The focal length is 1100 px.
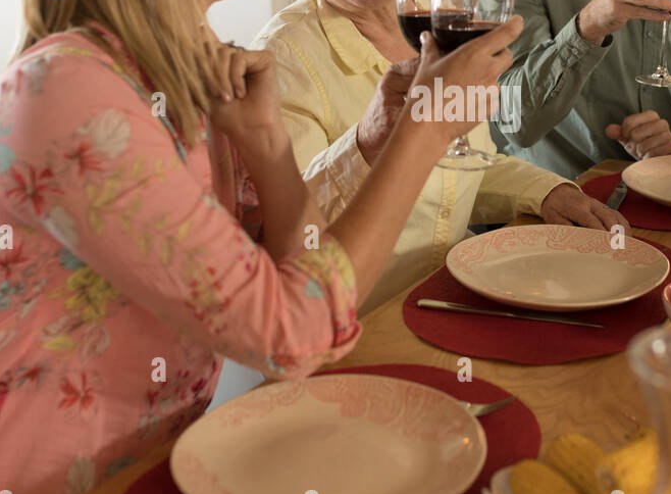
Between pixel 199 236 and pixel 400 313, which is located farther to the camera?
pixel 400 313

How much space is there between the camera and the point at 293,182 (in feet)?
4.31

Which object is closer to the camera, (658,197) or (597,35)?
(658,197)

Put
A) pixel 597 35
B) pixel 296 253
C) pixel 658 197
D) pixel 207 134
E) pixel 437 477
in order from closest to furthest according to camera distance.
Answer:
1. pixel 437 477
2. pixel 296 253
3. pixel 207 134
4. pixel 658 197
5. pixel 597 35

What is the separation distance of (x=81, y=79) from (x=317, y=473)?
1.37ft

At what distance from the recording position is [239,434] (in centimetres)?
105

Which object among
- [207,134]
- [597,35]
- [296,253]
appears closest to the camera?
[296,253]

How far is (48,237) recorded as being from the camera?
1.15 meters

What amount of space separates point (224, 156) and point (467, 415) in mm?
526

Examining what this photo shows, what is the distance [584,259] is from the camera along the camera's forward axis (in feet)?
4.74

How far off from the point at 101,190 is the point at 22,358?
0.81 ft

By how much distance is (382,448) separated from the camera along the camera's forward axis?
1016mm

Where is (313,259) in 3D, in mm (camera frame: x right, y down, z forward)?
(-21, 12, 1105)

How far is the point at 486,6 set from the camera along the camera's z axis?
127 centimetres

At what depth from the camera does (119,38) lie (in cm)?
114

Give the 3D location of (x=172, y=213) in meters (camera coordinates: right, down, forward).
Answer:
(-0.15, -0.03, 1.02)

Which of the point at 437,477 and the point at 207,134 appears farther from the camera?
the point at 207,134

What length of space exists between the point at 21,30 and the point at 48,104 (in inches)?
7.9

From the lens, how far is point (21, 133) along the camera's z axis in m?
1.04

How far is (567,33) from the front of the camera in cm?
203

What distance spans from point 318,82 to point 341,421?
0.82m

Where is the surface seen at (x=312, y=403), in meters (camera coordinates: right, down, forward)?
(-0.02, 0.15, 1.10)

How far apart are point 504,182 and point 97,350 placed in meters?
0.85
